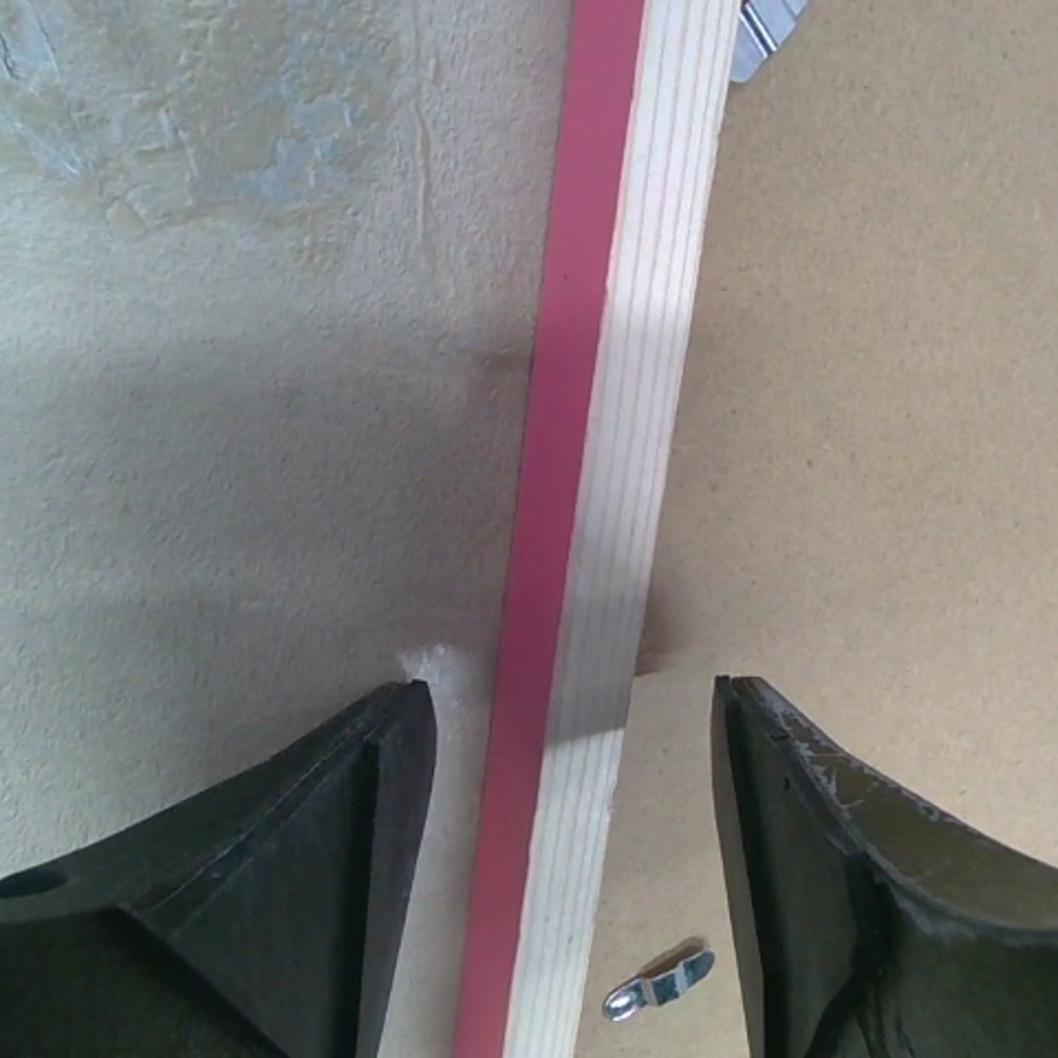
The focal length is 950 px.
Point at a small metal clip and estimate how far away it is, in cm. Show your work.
Pixel: (655, 990)
Edge pixels: (605, 1011), (712, 963)
Size in pixels = √((712 − 605)² + (1011 − 963)²) = 117 px
Actual size ≈ 2.4 cm
Depth = focal length × actual size ÷ size in pixels = 950 × 2.4 ÷ 117 = 19.5 cm
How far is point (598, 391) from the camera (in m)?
0.134
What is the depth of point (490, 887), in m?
0.164
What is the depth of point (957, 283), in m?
0.174
